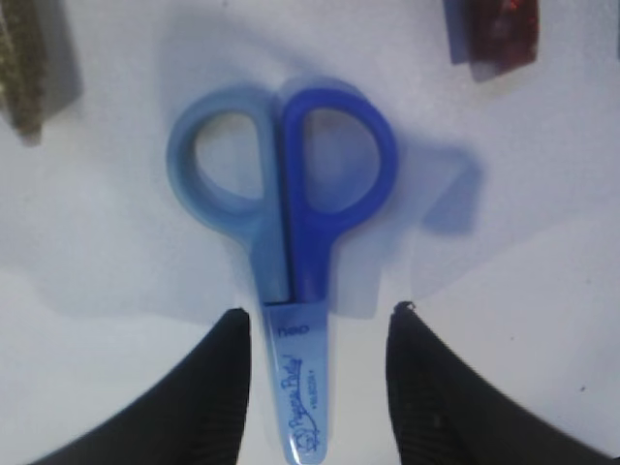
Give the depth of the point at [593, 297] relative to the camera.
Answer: Around 13.8 centimetres.
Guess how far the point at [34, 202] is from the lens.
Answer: Around 11.6 centimetres.
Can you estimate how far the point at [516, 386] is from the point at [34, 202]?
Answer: Around 14.8 centimetres.
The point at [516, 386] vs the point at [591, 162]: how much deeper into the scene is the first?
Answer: Around 3.5 centimetres.
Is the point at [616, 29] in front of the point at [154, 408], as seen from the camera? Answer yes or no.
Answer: No.
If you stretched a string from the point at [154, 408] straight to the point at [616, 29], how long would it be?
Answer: Around 11.8 centimetres.
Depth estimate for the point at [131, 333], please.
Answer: Around 13.5 centimetres.
